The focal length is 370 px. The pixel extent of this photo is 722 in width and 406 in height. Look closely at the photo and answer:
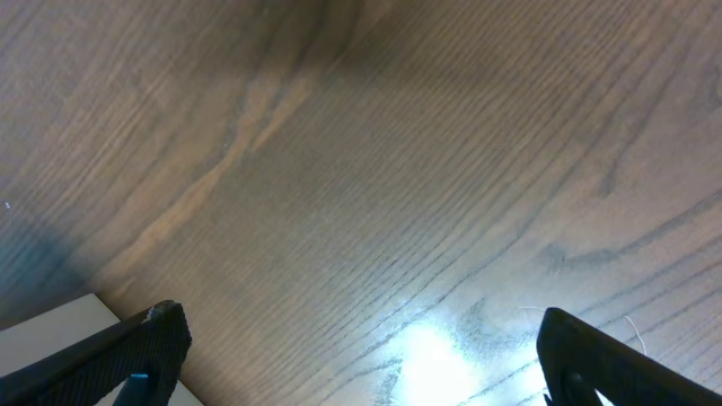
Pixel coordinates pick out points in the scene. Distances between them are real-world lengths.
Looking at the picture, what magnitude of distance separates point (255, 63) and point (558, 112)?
0.656 feet

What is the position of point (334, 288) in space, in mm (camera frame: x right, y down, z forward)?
(-17, 62, 260)

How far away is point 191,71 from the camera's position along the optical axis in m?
0.257

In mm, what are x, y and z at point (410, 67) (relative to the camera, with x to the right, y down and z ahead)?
(34, -86, 235)

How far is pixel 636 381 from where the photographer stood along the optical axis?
6.2cm

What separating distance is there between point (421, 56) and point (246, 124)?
0.415ft

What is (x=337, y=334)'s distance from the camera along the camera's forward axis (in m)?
0.264

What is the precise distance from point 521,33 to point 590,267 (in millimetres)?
154

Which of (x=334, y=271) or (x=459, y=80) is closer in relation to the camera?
(x=459, y=80)

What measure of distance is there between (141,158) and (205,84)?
0.075 m

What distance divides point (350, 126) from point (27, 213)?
0.890 ft

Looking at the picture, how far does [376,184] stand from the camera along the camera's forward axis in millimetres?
247

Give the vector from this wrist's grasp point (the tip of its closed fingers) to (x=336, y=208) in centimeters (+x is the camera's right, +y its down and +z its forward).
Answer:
(-1.4, -3.0, 15.8)

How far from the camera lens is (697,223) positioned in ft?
0.725

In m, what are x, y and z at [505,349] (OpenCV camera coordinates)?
(0.101, 0.100, 0.248)

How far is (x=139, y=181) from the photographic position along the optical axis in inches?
10.76

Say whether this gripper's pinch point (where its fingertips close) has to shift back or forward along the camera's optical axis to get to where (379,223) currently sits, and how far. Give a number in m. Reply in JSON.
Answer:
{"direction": "forward", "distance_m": 0.155}

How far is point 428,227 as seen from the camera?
0.806 ft

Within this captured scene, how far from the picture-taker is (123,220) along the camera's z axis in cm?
27.9

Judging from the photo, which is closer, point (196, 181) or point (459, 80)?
point (459, 80)

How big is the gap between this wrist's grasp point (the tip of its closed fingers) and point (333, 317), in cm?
17.6

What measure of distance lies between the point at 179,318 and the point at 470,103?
8.03 inches

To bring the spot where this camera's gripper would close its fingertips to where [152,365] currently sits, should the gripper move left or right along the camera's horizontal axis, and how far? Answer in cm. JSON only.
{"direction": "left", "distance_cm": 4.7}

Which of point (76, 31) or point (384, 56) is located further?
point (76, 31)

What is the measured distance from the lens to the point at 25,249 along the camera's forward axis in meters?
0.296
